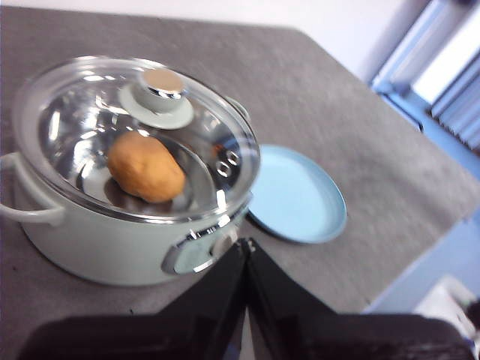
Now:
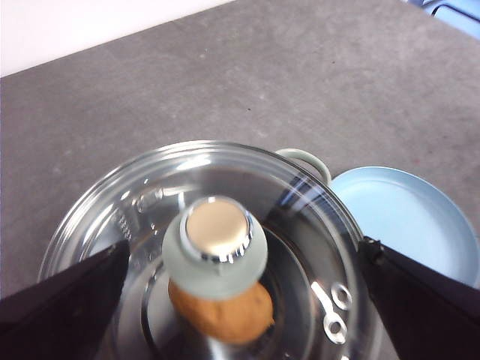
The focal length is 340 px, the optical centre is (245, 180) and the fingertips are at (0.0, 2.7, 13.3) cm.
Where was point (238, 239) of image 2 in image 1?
[173, 92]
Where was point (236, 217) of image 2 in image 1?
[175, 82]
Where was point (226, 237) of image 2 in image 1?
[166, 88]
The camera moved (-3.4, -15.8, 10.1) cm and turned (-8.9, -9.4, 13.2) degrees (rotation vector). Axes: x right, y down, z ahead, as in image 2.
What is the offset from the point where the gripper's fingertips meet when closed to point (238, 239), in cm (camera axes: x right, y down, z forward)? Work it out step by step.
Same point in image 1: (173, 92)
Lens distortion: small
With the camera's turn undone = (173, 92) rotated by (8.9, 9.4, -13.2) degrees = (203, 50)
Disparity in y = 50 - 239 = -189 px
Pixels from centre = 50 - 180 = -130 px
Depth = (focal length * move down - pixels from centre * move ahead) / disparity = (340 * (-15.8) - (-130) * 10.1) / (-189) = (-5372 - (-1313)) / (-189) = -4059 / (-189) = 21.5 cm
Right of the camera = (x - centre x) * depth / focal length = (238 - 245) * 21.5 / 340 = -0.4 cm
Down from the camera = (y - centre y) * depth / focal length = (239 - 180) * 21.5 / 340 = 3.7 cm
From the fingertips = (right, down, depth) - fingertips = (-0.4, 3.7, 21.5) - (0.0, 2.7, 13.3) = (-0.4, 1.0, 8.2) cm
Would closing now pinch that exact spot? no
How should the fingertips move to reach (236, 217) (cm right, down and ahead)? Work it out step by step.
Same point in image 1: (175, 82)
Lens distortion: small
With the camera's turn undone = (175, 82) rotated by (8.9, 9.4, -13.2) degrees = (202, 39)
Disparity in y = 39 - 217 = -178 px
Pixels from centre = 39 - 180 = -141 px
Depth = (focal length * move down - pixels from centre * move ahead) / disparity = (340 * (-15.8) - (-141) * 10.1) / (-178) = (-5372 - (-1424.1)) / (-178) = -3947.9 / (-178) = 22.2 cm
Right of the camera = (x - centre x) * depth / focal length = (236 - 245) * 22.2 / 340 = -0.6 cm
Down from the camera = (y - centre y) * depth / focal length = (217 - 180) * 22.2 / 340 = 2.4 cm
From the fingertips = (right, down, depth) - fingertips = (-0.6, 2.4, 22.2) - (0.0, 2.7, 13.3) = (-0.6, -0.3, 8.9) cm
Would closing now pinch that exact spot? no
